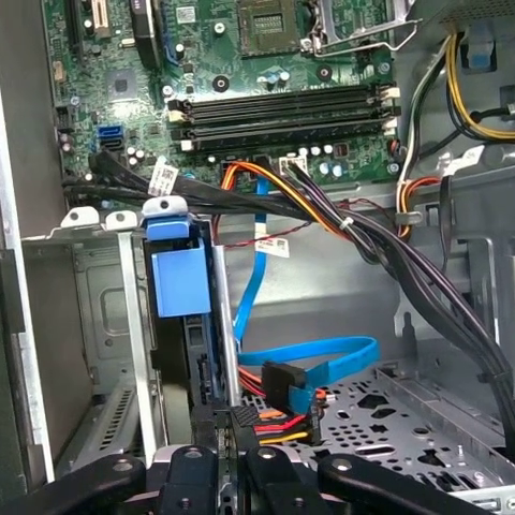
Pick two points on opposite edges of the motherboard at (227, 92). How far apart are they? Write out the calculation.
True span ≈ 23.9 cm
Opposite edges: (54, 92), (397, 92)
Span in pixels = 397 - 54 = 343 px
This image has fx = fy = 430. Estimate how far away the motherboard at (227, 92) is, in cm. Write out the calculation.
Distance = focal length × true span / span in pixels = 430 × 23.9 / 343 = 30.0 cm
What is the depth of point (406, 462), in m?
0.209
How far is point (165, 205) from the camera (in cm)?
16.9
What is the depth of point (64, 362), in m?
0.262
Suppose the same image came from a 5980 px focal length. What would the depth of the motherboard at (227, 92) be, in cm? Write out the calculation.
Distance = focal length × true span / span in pixels = 5980 × 23.9 / 343 = 416.7 cm
